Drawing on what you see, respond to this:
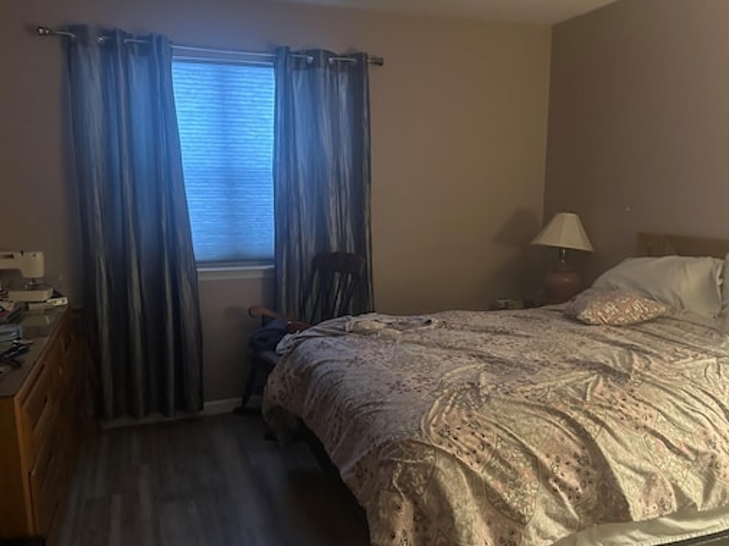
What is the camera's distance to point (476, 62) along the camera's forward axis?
168 inches

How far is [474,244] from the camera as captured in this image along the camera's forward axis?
4.43 m

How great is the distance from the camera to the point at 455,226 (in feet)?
14.3

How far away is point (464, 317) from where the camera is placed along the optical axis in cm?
317

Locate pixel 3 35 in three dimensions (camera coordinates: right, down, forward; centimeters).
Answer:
(-183, -120, 334)

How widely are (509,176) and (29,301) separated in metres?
3.03

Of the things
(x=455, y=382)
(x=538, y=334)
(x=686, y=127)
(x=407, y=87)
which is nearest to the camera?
(x=455, y=382)

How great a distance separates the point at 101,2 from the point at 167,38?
0.36 meters

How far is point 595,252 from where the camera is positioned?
4.13 meters

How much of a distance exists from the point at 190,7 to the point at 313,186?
1.17m

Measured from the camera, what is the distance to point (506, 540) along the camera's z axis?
5.73 ft

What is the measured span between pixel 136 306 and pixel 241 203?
854mm

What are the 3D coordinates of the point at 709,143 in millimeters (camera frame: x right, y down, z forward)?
(1754, -657, 3306)

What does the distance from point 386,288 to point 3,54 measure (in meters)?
2.49

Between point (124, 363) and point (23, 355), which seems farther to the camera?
point (124, 363)

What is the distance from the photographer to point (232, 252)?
12.8 feet

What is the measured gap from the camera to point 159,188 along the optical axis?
11.7 feet

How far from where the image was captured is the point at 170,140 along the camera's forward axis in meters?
3.55

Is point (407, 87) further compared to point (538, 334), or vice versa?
point (407, 87)

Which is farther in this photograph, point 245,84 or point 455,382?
point 245,84

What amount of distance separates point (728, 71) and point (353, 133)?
6.56 ft

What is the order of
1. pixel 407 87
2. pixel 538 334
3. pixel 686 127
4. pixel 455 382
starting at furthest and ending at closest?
pixel 407 87 > pixel 686 127 > pixel 538 334 > pixel 455 382

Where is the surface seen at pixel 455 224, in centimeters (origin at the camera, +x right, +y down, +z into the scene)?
(62, -33, 436)
